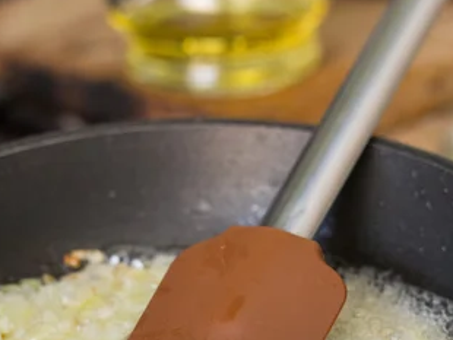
Q1. closer to camera: the brown spatula head or the cooking oil @ column 227, row 40?
A1. The brown spatula head.

